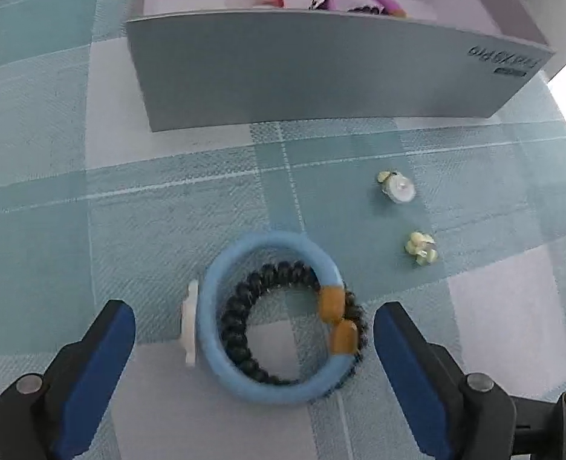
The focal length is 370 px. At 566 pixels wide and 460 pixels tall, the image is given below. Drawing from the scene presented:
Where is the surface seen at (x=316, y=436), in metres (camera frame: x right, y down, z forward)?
(0.014, 0.077, 0.124)

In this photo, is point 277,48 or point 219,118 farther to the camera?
point 219,118

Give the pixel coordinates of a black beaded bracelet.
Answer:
(253,334)

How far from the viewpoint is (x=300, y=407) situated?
0.413ft

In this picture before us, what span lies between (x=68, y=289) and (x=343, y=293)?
0.330 ft

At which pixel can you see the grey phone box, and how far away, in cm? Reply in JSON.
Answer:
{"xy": [314, 74], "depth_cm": 12.8}

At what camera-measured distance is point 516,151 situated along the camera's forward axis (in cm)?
18.0

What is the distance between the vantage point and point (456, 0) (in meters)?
0.179

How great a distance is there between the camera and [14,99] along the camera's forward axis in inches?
5.44

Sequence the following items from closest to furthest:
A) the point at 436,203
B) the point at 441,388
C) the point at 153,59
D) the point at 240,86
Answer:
the point at 441,388 < the point at 153,59 < the point at 240,86 < the point at 436,203

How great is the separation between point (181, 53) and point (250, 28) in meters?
0.024

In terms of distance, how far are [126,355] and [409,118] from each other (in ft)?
0.525

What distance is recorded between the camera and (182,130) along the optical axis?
0.488ft

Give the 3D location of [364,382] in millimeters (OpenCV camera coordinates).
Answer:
(32, 58, 133)

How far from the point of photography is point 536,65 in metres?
0.135

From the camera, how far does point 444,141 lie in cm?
17.2

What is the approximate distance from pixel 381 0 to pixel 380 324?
0.560 feet

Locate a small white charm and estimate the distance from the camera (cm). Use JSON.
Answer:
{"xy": [191, 331], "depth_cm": 12.2}

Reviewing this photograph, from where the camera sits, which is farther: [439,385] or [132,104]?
[132,104]

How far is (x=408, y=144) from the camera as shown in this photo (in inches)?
6.56
